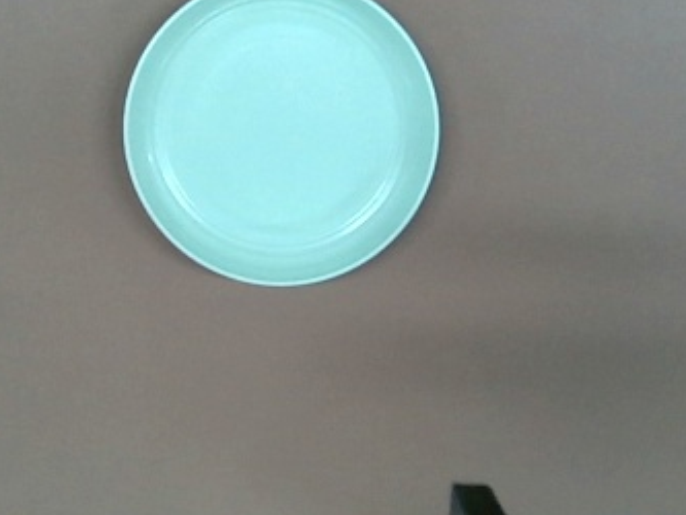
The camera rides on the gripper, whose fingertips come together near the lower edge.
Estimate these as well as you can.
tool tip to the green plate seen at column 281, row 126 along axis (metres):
0.37
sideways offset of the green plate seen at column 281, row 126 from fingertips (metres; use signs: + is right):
+0.02
